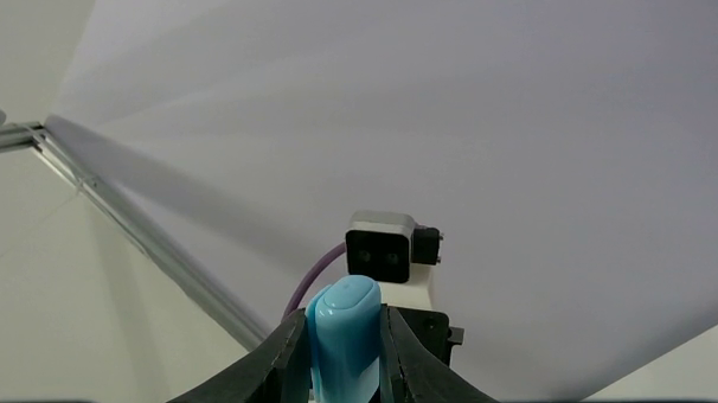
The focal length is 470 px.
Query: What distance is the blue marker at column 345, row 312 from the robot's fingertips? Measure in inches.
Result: 0.8 inches.
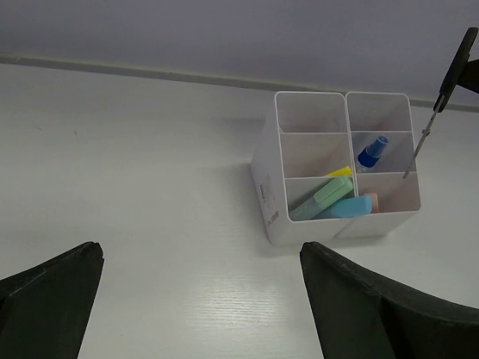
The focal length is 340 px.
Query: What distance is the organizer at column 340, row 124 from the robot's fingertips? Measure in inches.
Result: 13.9 inches.
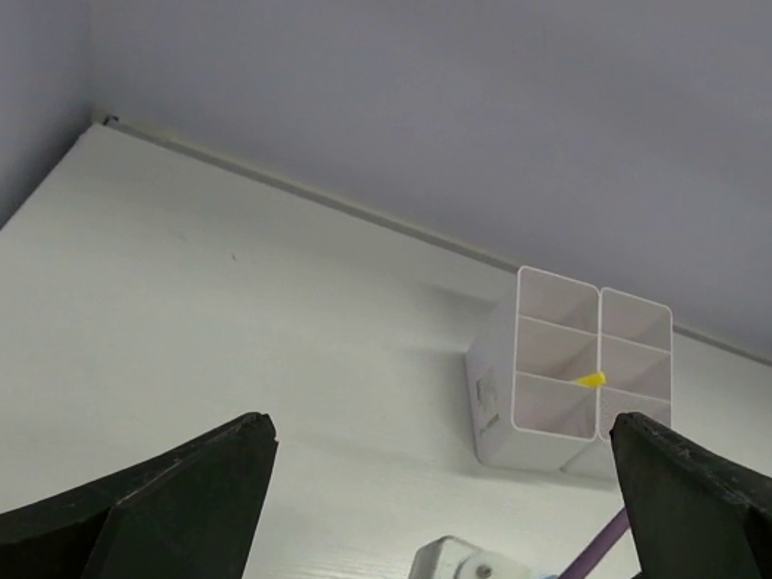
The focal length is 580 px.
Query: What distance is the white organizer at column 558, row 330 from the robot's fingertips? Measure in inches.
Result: 16.6 inches.
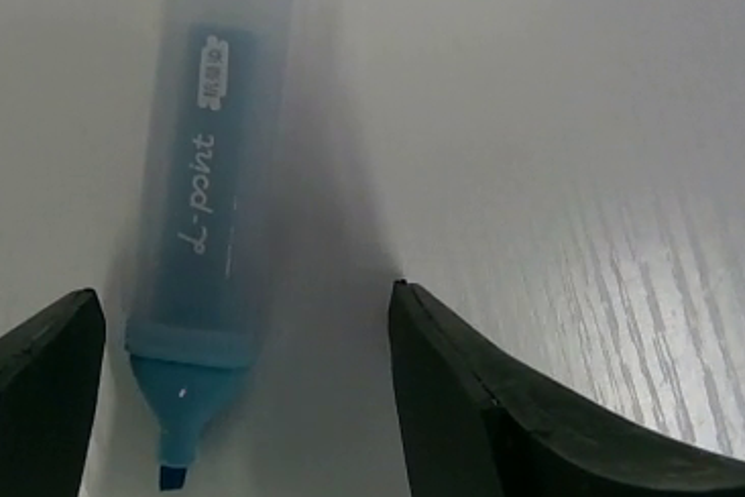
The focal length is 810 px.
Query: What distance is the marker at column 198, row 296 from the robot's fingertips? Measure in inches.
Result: 0.4 inches.
